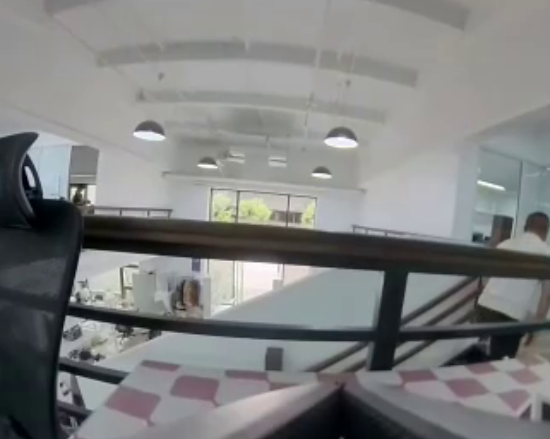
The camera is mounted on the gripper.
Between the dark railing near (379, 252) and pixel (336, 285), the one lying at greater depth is pixel (336, 285).
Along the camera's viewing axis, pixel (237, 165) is 6.05 metres out.
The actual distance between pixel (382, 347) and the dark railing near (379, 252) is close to 0.23 metres.
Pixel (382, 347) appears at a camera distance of 0.52 metres.
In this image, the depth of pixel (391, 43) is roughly 3.02 metres.
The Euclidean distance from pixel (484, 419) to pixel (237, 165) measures 6.21 metres.
